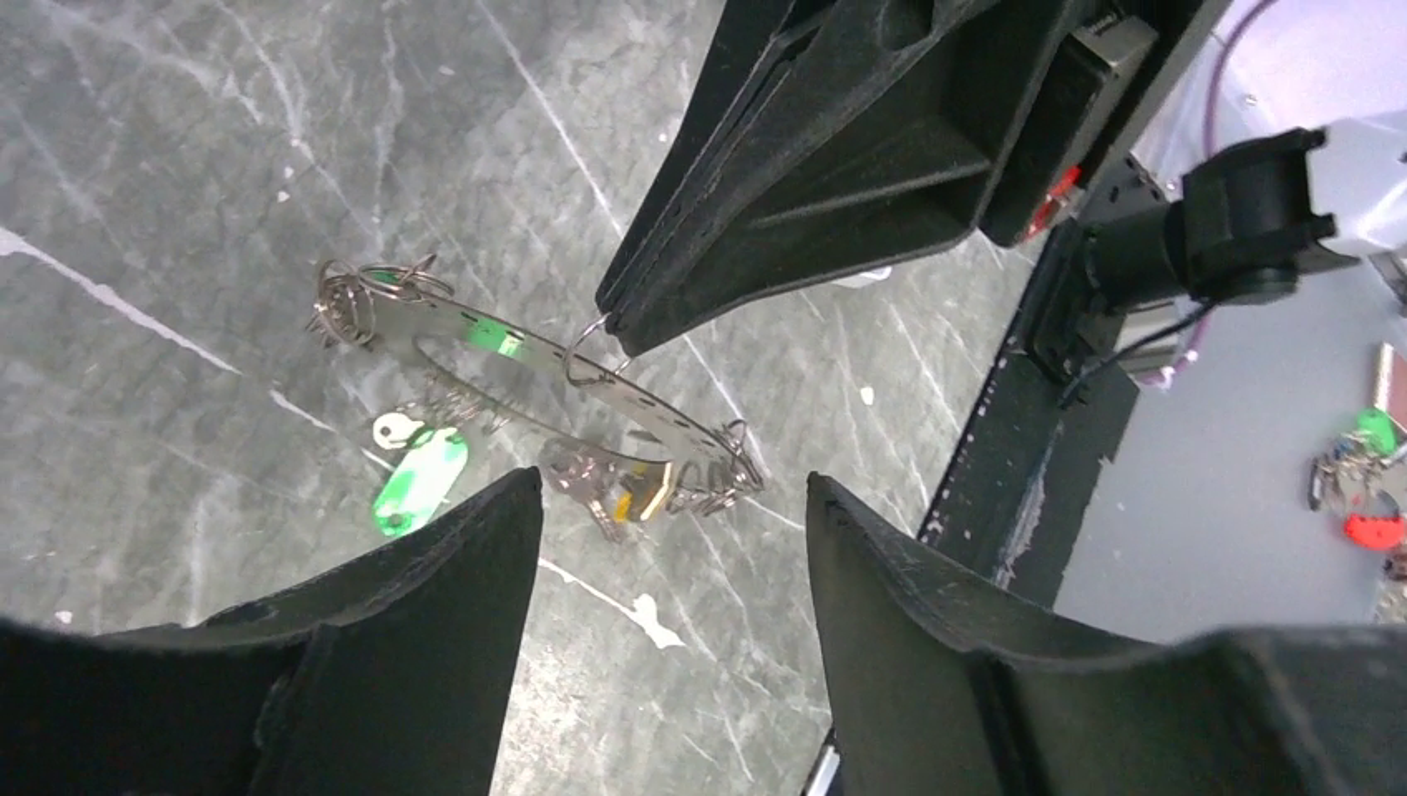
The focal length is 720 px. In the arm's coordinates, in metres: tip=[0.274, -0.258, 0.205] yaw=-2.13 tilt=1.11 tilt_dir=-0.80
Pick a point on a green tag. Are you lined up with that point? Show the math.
Green tag: at (432, 465)
Where the gripper would land if lowered vertically: (503, 503)
Gap right in the image ~ -0.031 m
Gap up in the image ~ 0.016 m
Image right, in the arm's axes = (cos(yaw), sin(yaw)) = (cos(-2.13), sin(-2.13)) = (-0.531, -0.848)
Image up, in the arm's axes = (-sin(yaw), cos(yaw)) = (0.848, -0.531)
Move = gap right * image right + gap up * image up = -0.031 * (-0.531, -0.848) + 0.016 * (0.848, -0.531) = (0.030, 0.018) m
New position = tip + move = (0.274, -0.258) + (0.030, 0.018) = (0.304, -0.240) m
Distance to move = sqrt(0.030**2 + 0.018**2) = 0.035 m
Lined up (within 0.02 m)? 0.035 >= 0.02, so no
